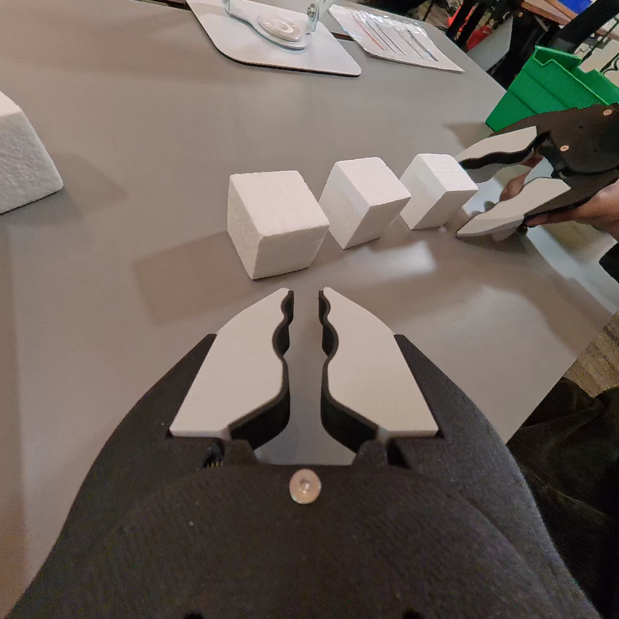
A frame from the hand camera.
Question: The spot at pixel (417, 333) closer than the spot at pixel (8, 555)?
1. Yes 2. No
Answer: 2.

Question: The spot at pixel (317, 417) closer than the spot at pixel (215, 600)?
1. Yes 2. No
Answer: 2.

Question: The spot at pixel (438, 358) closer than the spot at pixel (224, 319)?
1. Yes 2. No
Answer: 2.

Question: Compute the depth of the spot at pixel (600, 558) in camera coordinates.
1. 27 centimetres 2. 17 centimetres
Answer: 2.

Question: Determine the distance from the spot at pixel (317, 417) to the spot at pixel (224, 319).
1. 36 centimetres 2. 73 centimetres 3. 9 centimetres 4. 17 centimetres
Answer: 3.

